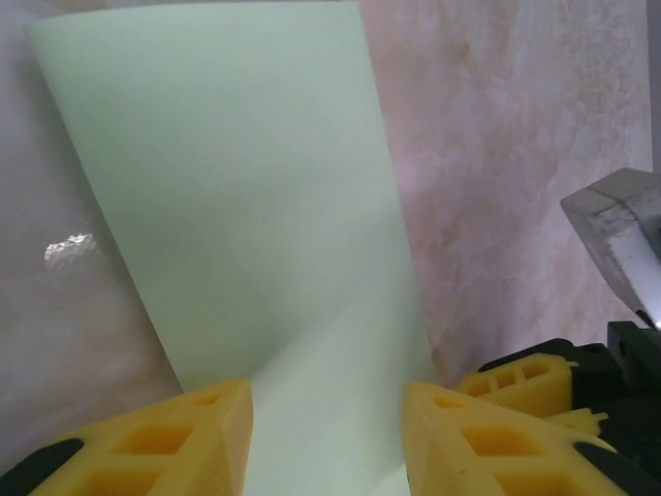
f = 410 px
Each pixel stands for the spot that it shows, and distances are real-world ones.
<question>How far is pixel [255, 247] from pixel [451, 152]? Roughly is fine.</question>
<answer>11 centimetres</answer>
<question>What distance separates pixel [357, 324] from pixel [124, 226]? Roughly is fine.</question>
<answer>8 centimetres</answer>
<question>What distance is pixel [357, 324] from the camera at? Roughly is fine.</question>
<answer>14 centimetres</answer>
